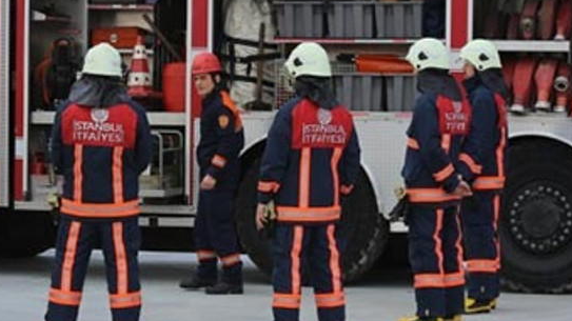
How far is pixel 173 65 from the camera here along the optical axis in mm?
13709

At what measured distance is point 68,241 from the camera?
1021 centimetres

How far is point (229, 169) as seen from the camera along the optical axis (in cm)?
1275

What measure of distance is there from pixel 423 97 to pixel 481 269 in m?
1.48

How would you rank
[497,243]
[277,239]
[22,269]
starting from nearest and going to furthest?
[277,239], [497,243], [22,269]

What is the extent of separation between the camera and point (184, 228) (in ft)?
47.5

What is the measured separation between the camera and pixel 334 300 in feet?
34.5

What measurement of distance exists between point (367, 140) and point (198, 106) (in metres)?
1.32

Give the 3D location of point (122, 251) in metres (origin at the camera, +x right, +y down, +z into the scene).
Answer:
(-0.95, 0.53, 10.20)

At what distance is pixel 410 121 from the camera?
12.3 metres

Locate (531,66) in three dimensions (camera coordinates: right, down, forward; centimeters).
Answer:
(181, -69, 1312)

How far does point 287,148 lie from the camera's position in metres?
10.3

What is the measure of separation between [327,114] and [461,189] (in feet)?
4.50

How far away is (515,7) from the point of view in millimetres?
13359

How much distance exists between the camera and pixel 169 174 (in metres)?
13.6

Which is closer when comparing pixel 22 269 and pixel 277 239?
pixel 277 239

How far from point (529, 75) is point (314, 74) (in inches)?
124

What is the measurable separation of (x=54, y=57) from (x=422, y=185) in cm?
395

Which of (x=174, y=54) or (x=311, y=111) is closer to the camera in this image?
(x=311, y=111)

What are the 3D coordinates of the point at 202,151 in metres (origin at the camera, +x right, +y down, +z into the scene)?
(-0.61, -0.07, 12.85)

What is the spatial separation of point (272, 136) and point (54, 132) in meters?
1.32

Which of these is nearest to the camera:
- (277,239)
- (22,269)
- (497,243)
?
(277,239)
